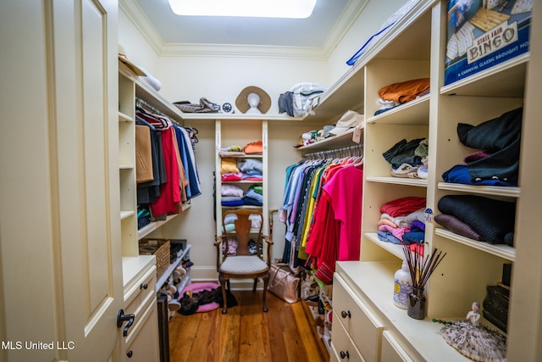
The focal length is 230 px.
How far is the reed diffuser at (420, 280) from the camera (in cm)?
84.5
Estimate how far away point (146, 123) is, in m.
1.601
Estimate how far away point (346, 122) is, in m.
1.609
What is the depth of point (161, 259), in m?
1.955
